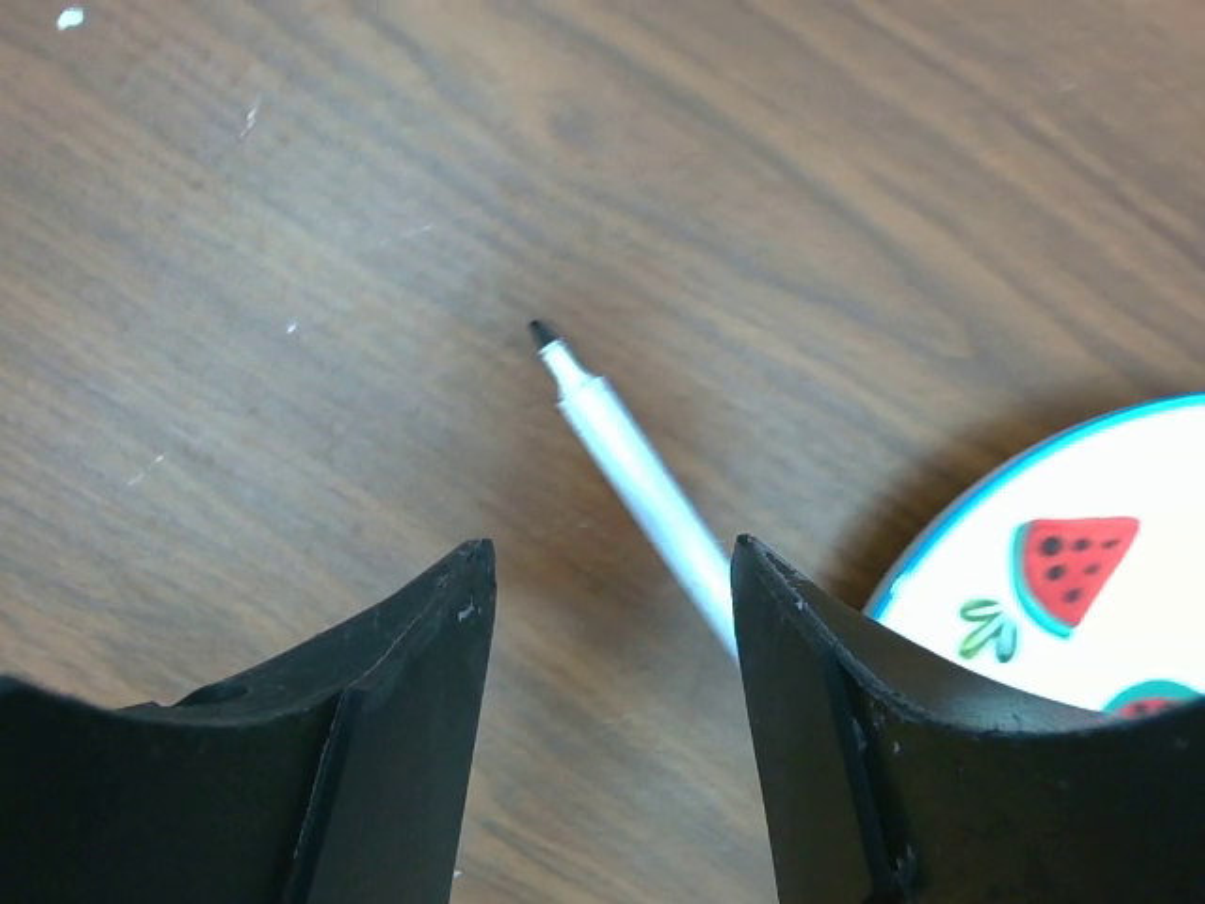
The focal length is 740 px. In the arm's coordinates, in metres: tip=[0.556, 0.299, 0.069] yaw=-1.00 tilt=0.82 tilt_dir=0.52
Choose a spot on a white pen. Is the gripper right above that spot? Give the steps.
White pen: pixel (626, 456)
Going straight down, the gripper lands at: (602, 521)
Error right in the image ≈ 0.006 m
Error up in the image ≈ 0.017 m
Image right, in the arm's axes = (cos(yaw), sin(yaw)) = (cos(-1.00), sin(-1.00)) = (0.540, -0.841)
Image up, in the arm's axes = (-sin(yaw), cos(yaw)) = (0.841, 0.540)
Move = error right × image right + error up × image up = 0.006 × (0.540, -0.841) + 0.017 × (0.841, 0.540) = (0.018, 0.004) m
New position = tip + move = (0.556, 0.299) + (0.018, 0.004) = (0.574, 0.303) m
Length of the move = √(0.018² + 0.004²) = 0.018 m
Lined up (within 0.02 m)? 0.018 < 0.02, so yes
